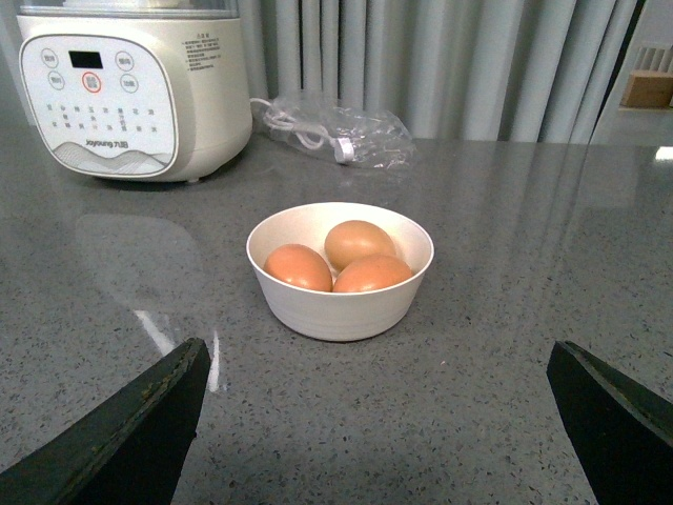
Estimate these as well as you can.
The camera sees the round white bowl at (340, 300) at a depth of 222 millimeters.
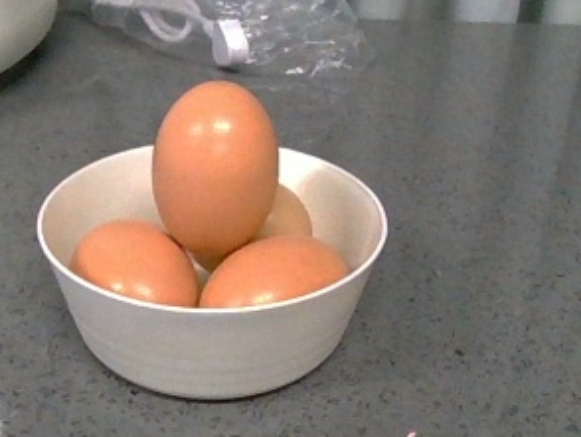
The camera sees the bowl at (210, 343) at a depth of 231 millimeters.
